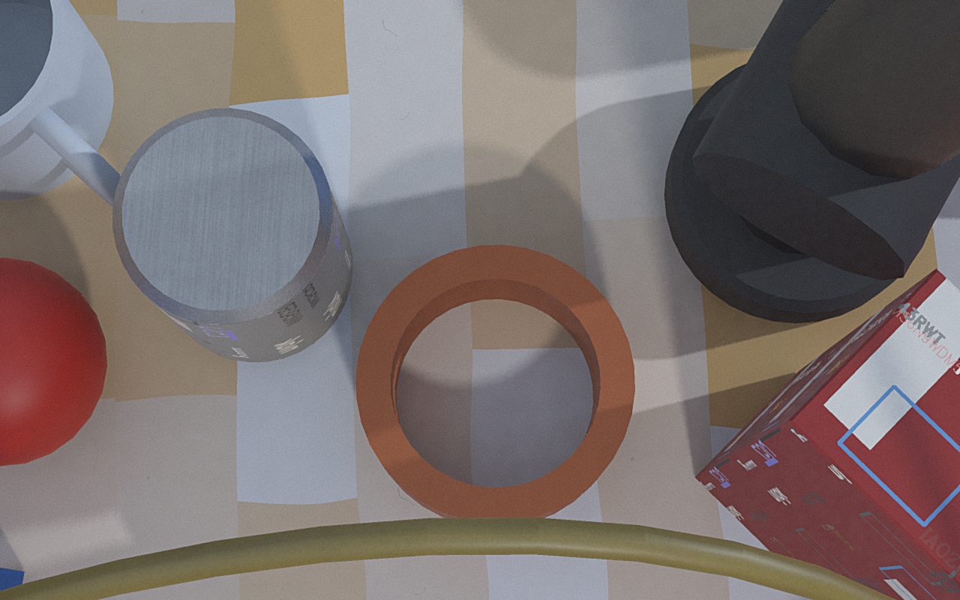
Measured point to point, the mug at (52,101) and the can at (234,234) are 9.4 cm apart.
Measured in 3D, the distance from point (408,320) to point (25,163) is 15.4 cm.
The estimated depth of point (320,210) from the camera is 64.2 cm.
